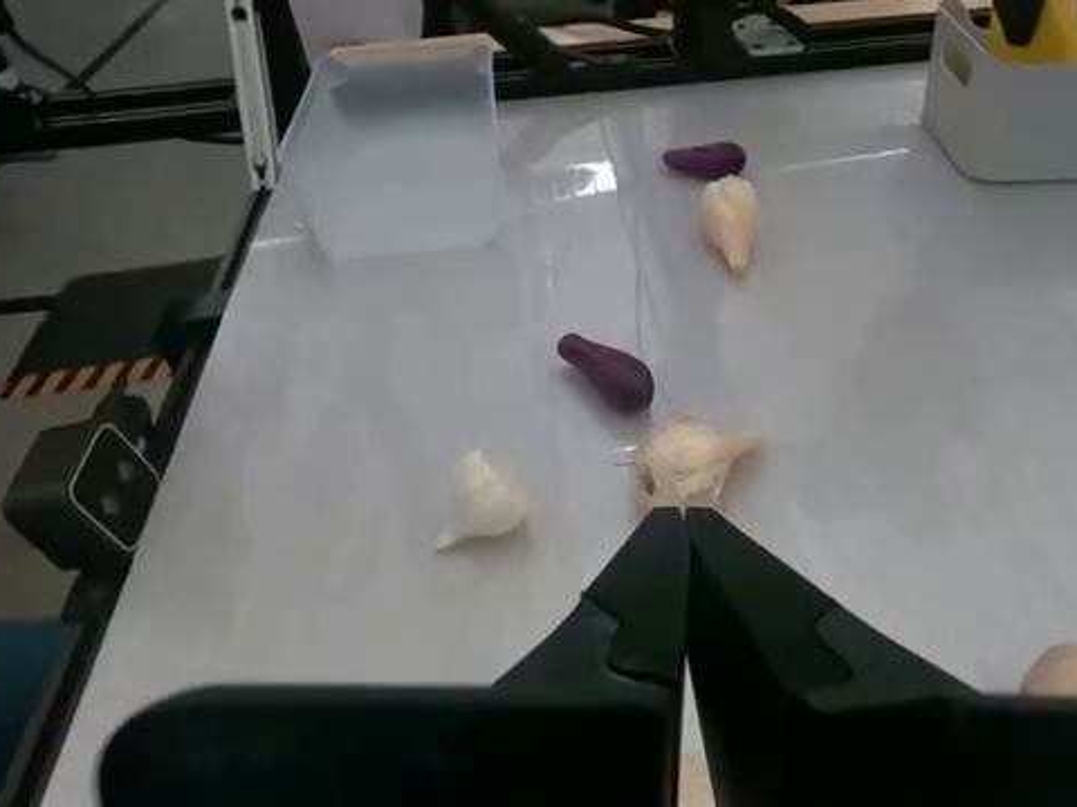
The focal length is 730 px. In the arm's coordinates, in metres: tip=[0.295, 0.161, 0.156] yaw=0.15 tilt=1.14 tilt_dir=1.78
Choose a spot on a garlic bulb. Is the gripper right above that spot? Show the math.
Garlic bulb: at (689, 458)
Spot straight below the gripper: below the picture
Gap right in the picture ≈ 0.002 m
Gap up in the picture ≈ 0.122 m
Picture right, in the arm's axes = (cos(yaw), sin(yaw)) = (cos(0.15), sin(0.15)) = (0.989, 0.149)
Picture up, in the arm's axes = (-sin(yaw), cos(yaw)) = (-0.149, 0.989)
Move = gap right · picture right + gap up · picture up = 0.002 · (0.989, 0.149) + 0.122 · (-0.149, 0.989) = (-0.016, 0.121) m
Target = tip + move = (0.295, 0.161) + (-0.016, 0.121) = (0.279, 0.282) m
Distance to move = √((-0.016)² + 0.121²) = 0.122 m
Lined up (within 0.02 m)? 0.122 ≥ 0.02, so no
